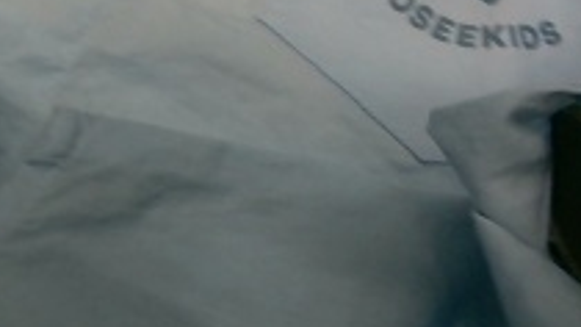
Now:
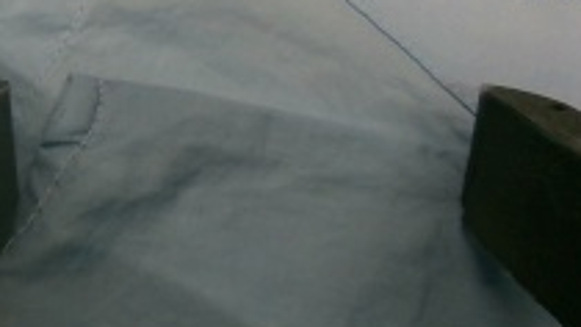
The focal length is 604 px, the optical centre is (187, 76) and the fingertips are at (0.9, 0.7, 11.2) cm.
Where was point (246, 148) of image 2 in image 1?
[202, 175]
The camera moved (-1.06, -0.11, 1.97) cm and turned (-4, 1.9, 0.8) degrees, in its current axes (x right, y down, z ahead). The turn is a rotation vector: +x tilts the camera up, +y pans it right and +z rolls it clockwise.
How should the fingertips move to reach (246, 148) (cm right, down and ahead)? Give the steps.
Match in image 1: (202, 175)
Lens distortion: small
Without the rotation = (202, 175) rotated by (4, -1.9, -0.8) degrees = (183, 132)
Shift in x = 183 - 246 = -63 px
Pixels from centre = 183 - 187 = -4 px
Depth = (focal length * move right - pixels from centre * move ahead) / shift = (604 * (-1.06) - (-4) * 1.97) / (-63) = (-640.24 - (-7.88)) / (-63) = -632.36 / (-63) = 10.0 cm
Right of the camera = (x - centre x) * depth / focal length = (246 - 187) * 10.0 / 604 = 1.0 cm
Down from the camera = (y - centre y) * depth / focal length = (148 - 76) * 10.0 / 604 = 1.2 cm
From the fingertips = (right, down, depth) - fingertips = (1.0, 1.2, 10.0) - (0.9, 0.7, 11.2) = (0.1, 0.5, -1.2) cm
If I closed now, would that point be between the fingertips? yes
